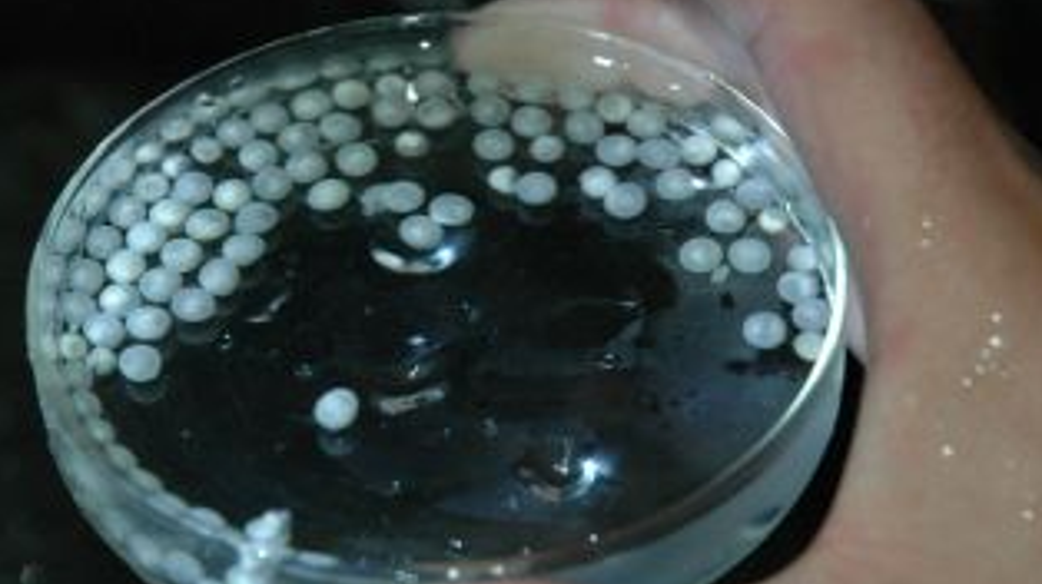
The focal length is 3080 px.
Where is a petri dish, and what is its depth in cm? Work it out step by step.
Pixel: (439, 320)
Opposite edges: (28, 346), (844, 287)
Size in the image = √((844 − 28)² + (346 − 287)²) = 818 px
Real size ≈ 9.4 cm
Distance = focal length × real size / size in the image = 3080 × 9.4 / 818 = 35.4 cm
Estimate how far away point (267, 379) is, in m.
0.35
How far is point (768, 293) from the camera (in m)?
0.35
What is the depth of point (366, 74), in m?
0.38
